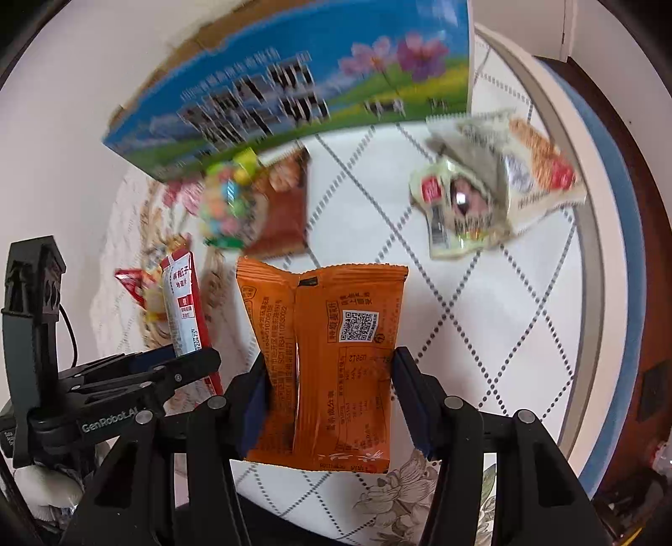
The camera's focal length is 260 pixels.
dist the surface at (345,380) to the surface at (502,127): 0.175 meters
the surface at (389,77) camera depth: 0.128 meters
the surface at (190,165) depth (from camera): 0.222 meters
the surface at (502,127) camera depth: 0.119 meters
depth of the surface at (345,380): 0.101 meters
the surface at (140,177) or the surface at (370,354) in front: The surface at (370,354)
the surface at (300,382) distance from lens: 0.099 meters
